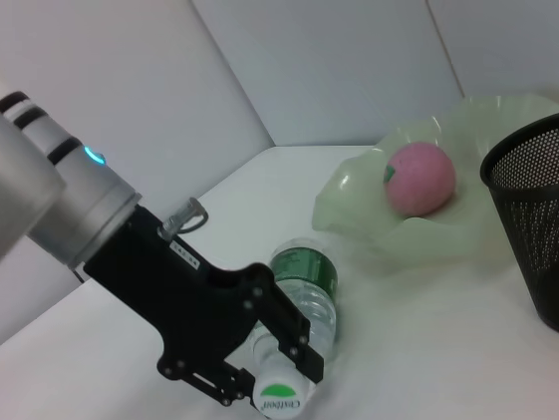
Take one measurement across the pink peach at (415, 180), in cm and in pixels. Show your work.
Actual size ≈ 6.2 cm
Opposite edges: (384, 180), (455, 180)
Size in pixels = 455 − 384 = 71 px
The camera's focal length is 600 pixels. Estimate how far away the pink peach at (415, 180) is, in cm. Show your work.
Depth = focal length × actual size ÷ size in pixels = 600 × 6.2 ÷ 71 = 52.4 cm
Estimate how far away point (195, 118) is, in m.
0.921
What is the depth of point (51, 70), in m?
0.812
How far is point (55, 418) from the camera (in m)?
0.569
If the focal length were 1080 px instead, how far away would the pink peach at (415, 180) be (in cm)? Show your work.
Depth = focal length × actual size ÷ size in pixels = 1080 × 6.2 ÷ 71 = 94.3 cm
